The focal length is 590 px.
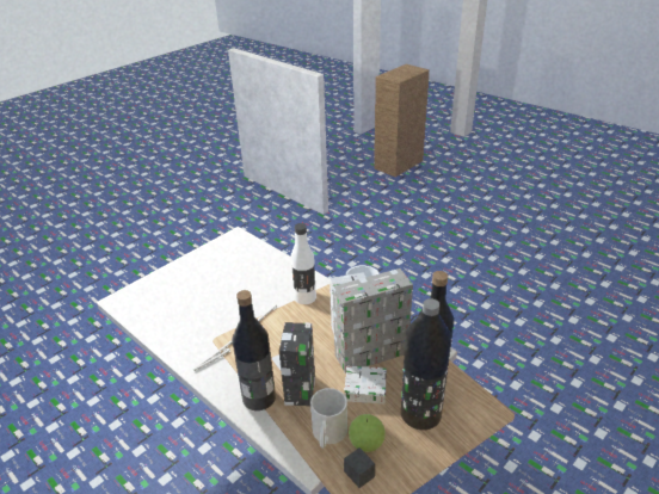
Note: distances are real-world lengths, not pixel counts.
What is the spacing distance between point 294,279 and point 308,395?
1.180ft

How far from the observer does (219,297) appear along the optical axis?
5.261 ft

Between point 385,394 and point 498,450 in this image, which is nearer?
point 385,394

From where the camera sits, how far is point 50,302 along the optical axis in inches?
105.66

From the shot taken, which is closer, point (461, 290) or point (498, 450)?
point (498, 450)

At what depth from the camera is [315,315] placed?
1.53 metres

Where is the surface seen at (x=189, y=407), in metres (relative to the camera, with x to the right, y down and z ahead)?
(-0.521, 0.597, 2.164)

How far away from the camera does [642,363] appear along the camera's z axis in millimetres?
2281

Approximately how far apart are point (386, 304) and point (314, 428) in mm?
304

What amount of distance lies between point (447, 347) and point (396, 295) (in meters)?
0.21

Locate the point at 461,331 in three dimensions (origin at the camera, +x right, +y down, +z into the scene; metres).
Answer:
(0.552, 0.353, 2.455)

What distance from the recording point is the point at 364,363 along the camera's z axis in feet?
4.49

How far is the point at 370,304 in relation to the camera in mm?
1270

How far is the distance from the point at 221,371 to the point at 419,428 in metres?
0.48

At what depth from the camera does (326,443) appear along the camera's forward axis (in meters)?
1.18

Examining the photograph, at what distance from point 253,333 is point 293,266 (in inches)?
14.43

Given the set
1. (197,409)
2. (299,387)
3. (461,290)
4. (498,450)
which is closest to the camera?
(299,387)

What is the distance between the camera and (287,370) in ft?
4.02

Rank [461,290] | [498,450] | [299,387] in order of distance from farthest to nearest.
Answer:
[461,290] → [498,450] → [299,387]

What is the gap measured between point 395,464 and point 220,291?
0.71 meters

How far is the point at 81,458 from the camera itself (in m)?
2.00

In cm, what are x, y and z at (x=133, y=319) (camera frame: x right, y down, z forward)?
(-51.9, 19.1, 154.1)
